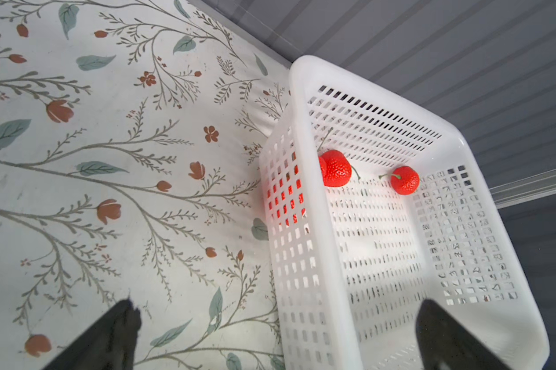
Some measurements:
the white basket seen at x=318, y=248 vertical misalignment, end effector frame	Down by 0.038 m
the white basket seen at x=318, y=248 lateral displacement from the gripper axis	Right by 0.025 m
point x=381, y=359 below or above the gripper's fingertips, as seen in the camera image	Below
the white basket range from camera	0.170 m
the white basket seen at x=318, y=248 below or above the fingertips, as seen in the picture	Above
